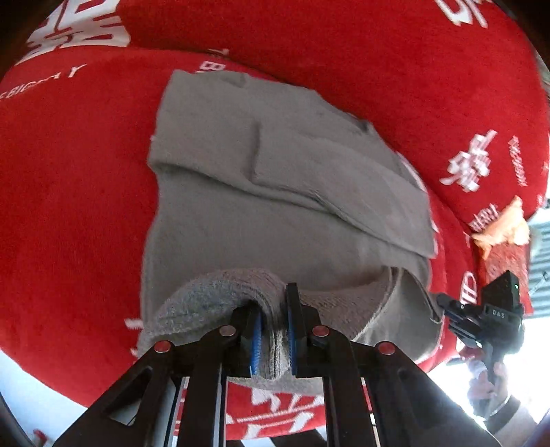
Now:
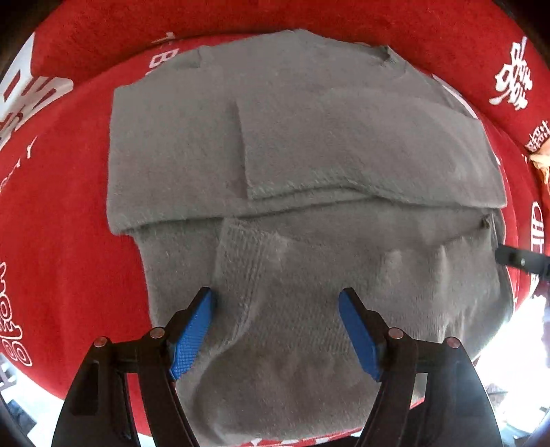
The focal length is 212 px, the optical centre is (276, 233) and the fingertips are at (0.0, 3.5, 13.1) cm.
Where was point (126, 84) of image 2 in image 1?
[182, 70]
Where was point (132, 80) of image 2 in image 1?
[186, 70]
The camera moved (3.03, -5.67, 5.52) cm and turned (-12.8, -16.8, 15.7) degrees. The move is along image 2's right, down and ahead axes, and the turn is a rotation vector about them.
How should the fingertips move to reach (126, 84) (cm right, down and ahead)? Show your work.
In image 1: (182, 70)
Lens distortion: too large to triangulate
Depth by eye ~ 14.0 cm
Right of the camera ~ -16.0 cm
Down from the camera ~ -15.9 cm
From the fingertips = (right, down, depth) - fingertips = (-16.0, -15.9, 14.0) - (0.0, 3.5, 13.1) = (-16.0, -19.4, 0.9) cm
Between the fingers? no
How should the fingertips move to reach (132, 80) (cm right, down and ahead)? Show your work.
In image 1: (186, 70)
Lens distortion: too large to triangulate
Depth by eye ~ 14.0 cm
Right of the camera ~ -15.2 cm
Down from the camera ~ -16.1 cm
From the fingertips = (right, down, depth) - fingertips = (-15.2, -16.1, 14.0) - (0.0, 3.5, 13.1) = (-15.2, -19.6, 0.9) cm
Between the fingers? no
